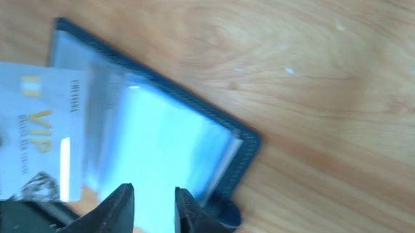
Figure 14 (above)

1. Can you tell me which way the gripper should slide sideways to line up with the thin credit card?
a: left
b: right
a
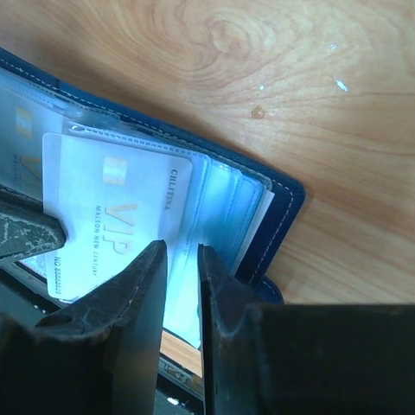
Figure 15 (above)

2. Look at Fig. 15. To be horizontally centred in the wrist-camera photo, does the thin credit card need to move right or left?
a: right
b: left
a
